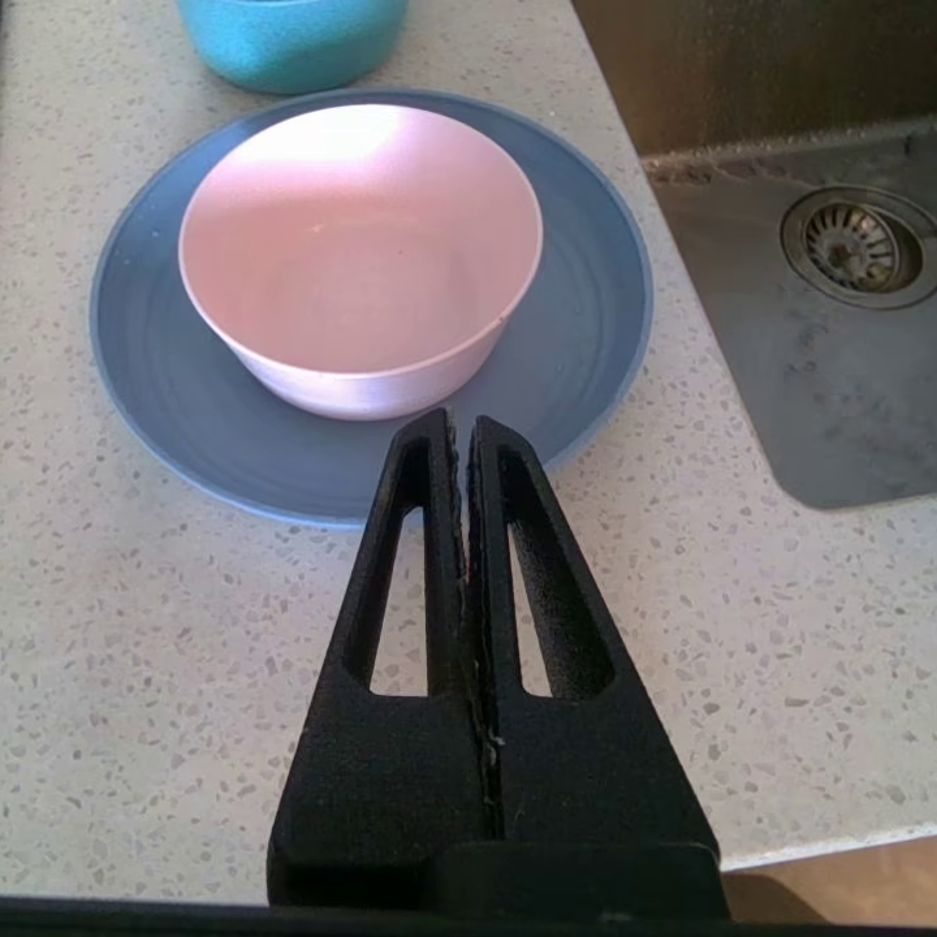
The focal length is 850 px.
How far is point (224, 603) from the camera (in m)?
0.284
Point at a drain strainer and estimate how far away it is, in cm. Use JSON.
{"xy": [862, 238], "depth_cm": 59.3}
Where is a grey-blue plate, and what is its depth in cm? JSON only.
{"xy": [289, 463], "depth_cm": 26.5}
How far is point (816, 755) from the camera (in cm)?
25.3
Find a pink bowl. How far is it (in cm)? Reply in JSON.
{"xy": [358, 249], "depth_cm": 30.3}
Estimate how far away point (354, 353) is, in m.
0.287
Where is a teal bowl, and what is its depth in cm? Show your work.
Position in the image: (289, 47)
Edges: (195, 47), (392, 47)
Apparent span = 392 - 195 = 197 px
True span ≈ 8.4 cm
Distance from the camera = focal length · true span / apparent span = 850 · 8.4 / 197 = 36.2 cm
